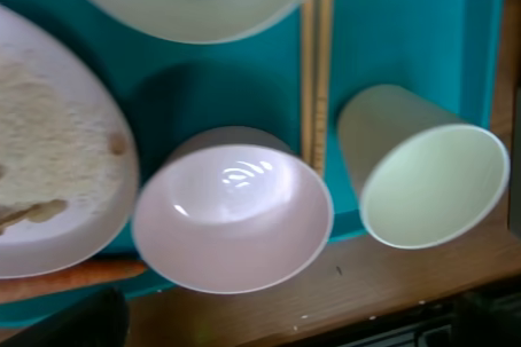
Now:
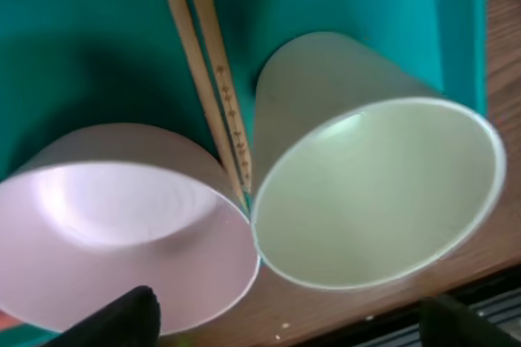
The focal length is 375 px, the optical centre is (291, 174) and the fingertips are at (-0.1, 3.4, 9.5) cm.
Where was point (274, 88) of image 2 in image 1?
[356, 117]
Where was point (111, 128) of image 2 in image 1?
[234, 128]
